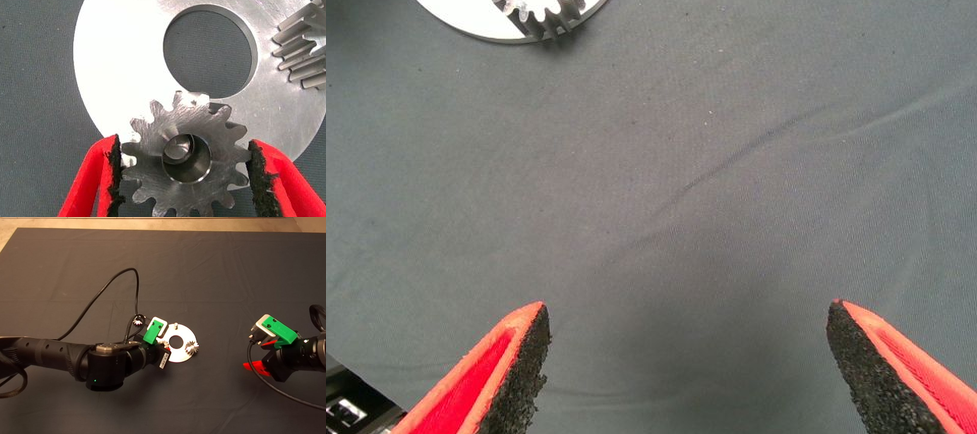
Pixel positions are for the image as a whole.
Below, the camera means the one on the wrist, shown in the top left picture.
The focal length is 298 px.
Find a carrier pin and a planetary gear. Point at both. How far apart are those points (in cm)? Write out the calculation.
Carrier pin: at (174, 149), depth ~ 9.2 cm
Planetary gear: at (186, 166), depth ~ 9.2 cm
Offset in the image plane ~ 0.6 cm
Depth offset = 9.2 - 9.2 = 0.0 cm
Total distance = sqrt(offset in the image plane**2 + depth offset**2) = sqrt(0.6**2 + 0.0**2) = 0.6 cm
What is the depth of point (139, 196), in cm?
8.8
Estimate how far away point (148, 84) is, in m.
0.141
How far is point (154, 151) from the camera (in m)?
0.087
